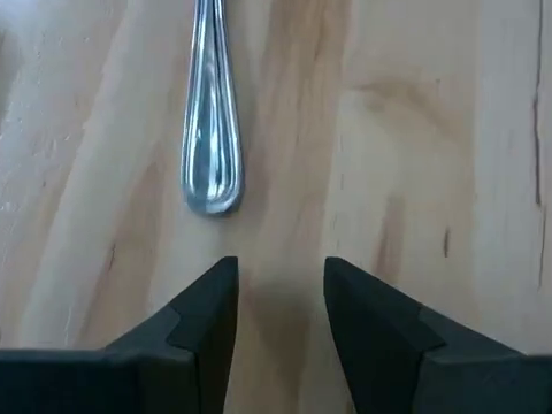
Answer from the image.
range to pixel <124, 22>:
14.8 cm
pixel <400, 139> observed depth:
12.9 cm
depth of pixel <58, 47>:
14.6 cm
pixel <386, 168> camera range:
12.7 cm
